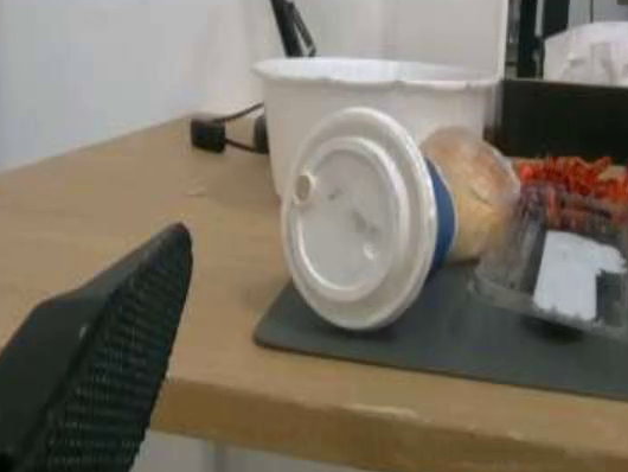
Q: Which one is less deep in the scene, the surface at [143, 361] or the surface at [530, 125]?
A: The surface at [143, 361].
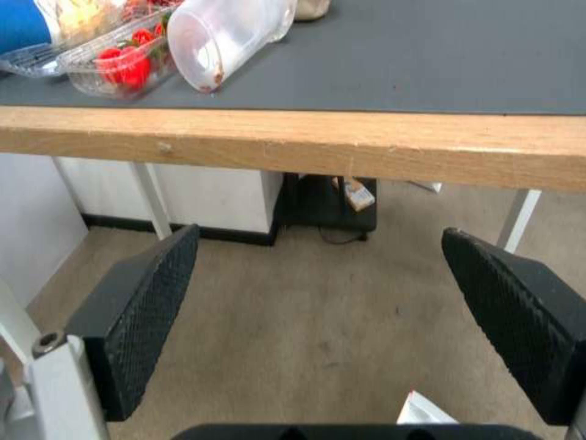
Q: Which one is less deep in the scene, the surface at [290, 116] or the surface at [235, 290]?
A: The surface at [290, 116].
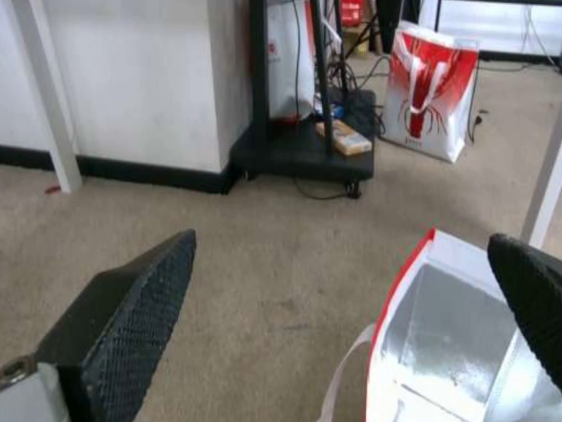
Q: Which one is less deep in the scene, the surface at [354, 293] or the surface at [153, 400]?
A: The surface at [153, 400].
